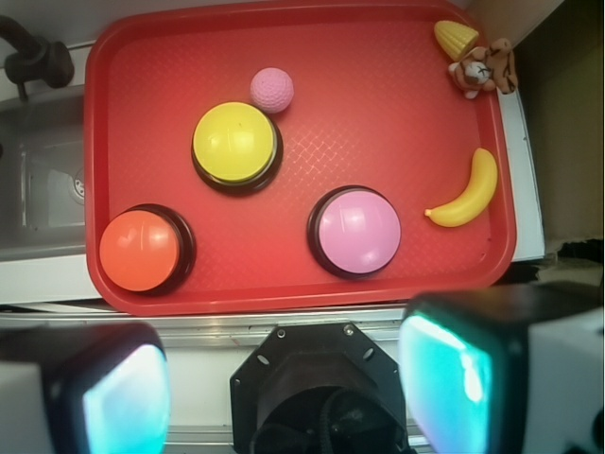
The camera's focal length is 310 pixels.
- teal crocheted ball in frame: No
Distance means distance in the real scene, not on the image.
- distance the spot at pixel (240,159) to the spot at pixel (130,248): 0.126 meters
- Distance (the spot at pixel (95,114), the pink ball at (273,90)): 0.184 meters
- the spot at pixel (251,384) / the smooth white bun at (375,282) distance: Can't see any smooth white bun
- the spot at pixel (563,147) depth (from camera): 0.288 meters
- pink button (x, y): (359,230)
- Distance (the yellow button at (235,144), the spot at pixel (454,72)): 0.231 meters
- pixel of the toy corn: (455,39)
